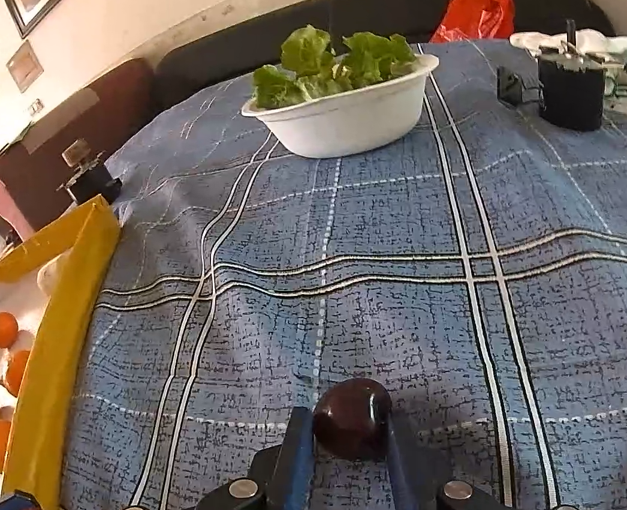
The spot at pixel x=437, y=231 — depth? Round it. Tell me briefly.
Along the camera's viewing axis, the spot at pixel x=437, y=231 is 0.18m out.

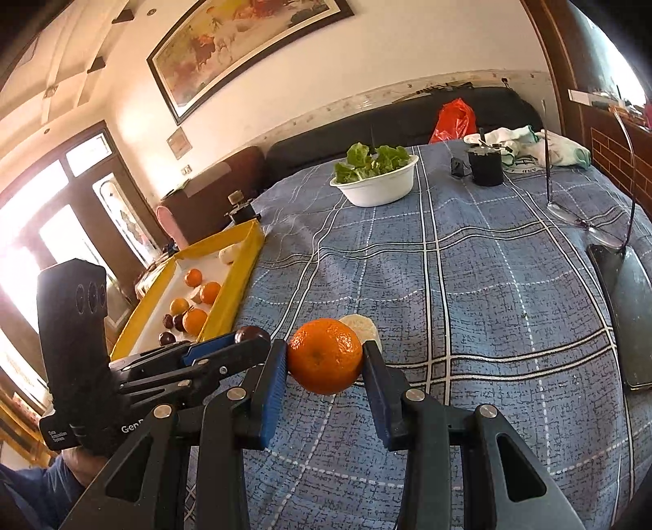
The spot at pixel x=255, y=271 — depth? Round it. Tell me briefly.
Along the camera's viewing axis, the spot at pixel x=255, y=271 is 0.37m out.

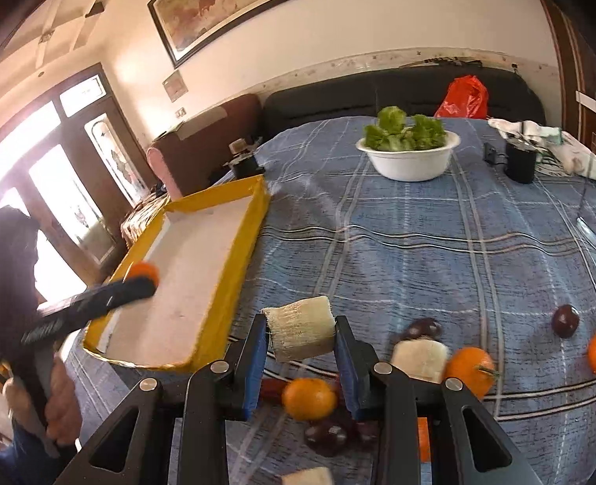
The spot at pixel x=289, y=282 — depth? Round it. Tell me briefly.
Along the camera's viewing axis, the spot at pixel x=289, y=282 is 0.24m out.

